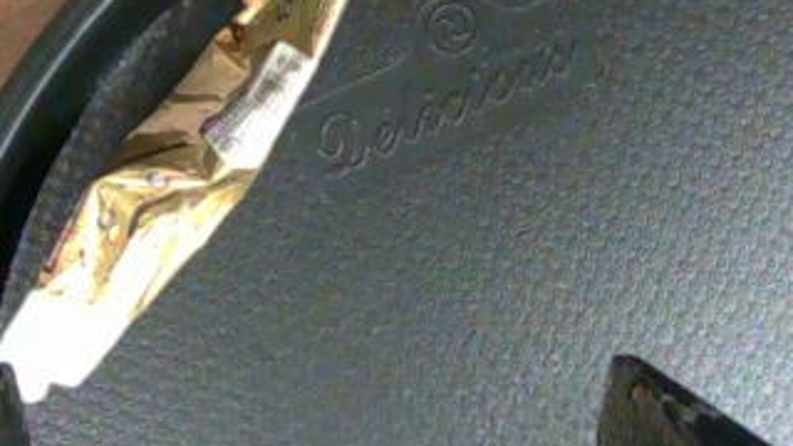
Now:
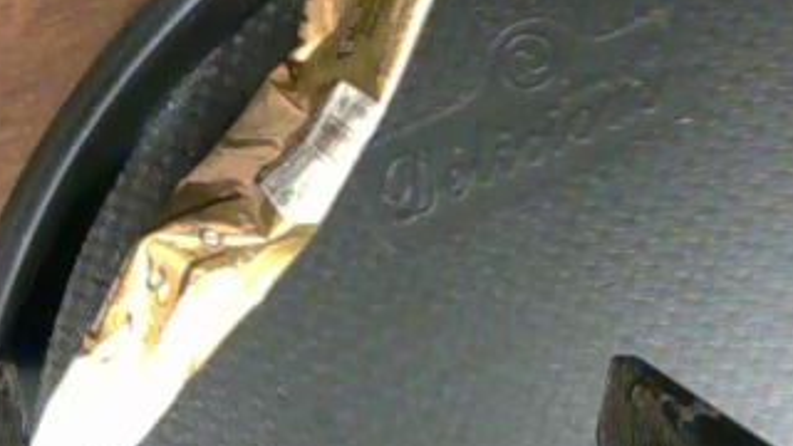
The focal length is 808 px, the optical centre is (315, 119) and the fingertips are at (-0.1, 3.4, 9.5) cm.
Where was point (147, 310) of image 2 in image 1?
[98, 247]
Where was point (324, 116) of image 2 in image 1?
[263, 72]
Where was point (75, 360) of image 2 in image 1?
[30, 294]
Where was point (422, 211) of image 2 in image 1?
[354, 165]
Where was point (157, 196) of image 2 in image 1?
[108, 149]
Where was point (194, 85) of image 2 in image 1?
[145, 45]
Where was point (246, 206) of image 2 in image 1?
[191, 154]
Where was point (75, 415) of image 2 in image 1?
[29, 344]
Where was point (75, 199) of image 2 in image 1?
[30, 150]
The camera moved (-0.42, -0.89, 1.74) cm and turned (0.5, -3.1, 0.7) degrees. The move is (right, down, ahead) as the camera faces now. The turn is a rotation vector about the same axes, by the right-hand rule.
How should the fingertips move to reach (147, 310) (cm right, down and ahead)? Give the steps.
In image 1: (98, 247)
Lens distortion: small
Corrected for the turn = (98, 247) rotated by (-0.5, 3.1, -0.7) degrees = (146, 255)
Shift in y = 255 - 310 = -55 px
Pixels from centre = 255 - 119 = 136 px
Depth = (focal length * move down - pixels from centre * move ahead) / shift = (808 * (-0.89) - 136 * 1.74) / (-55) = (-719.12 - 236.64) / (-55) = -955.76 / (-55) = 17.4 cm
Right of the camera = (x - centre x) * depth / focal length = (147 - 315) * 17.4 / 808 = -3.6 cm
Down from the camera = (y - centre y) * depth / focal length = (310 - 119) * 17.4 / 808 = 4.1 cm
Offset = (right, down, depth) - fingertips = (-3.6, 4.1, 17.4) - (-0.1, 3.4, 9.5) = (-3.5, 0.7, 7.9) cm
Between the fingers? no
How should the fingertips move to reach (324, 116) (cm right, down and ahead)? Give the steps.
In image 1: (263, 72)
Lens distortion: small
Corrected for the turn = (263, 72) rotated by (-0.5, 3.1, -0.7) degrees = (306, 80)
Shift in y = 80 - 116 = -36 px
Pixels from centre = 80 - 119 = -39 px
Depth = (focal length * move down - pixels from centre * move ahead) / shift = (808 * (-0.89) - (-39) * 1.74) / (-36) = (-719.12 - (-67.86)) / (-36) = -651.26 / (-36) = 18.1 cm
Right of the camera = (x - centre x) * depth / focal length = (324 - 315) * 18.1 / 808 = 0.2 cm
Down from the camera = (y - centre y) * depth / focal length = (116 - 119) * 18.1 / 808 = -0.1 cm
Offset = (right, down, depth) - fingertips = (0.2, -0.1, 18.1) - (-0.1, 3.4, 9.5) = (0.3, -3.5, 8.6) cm
Between the fingers? no
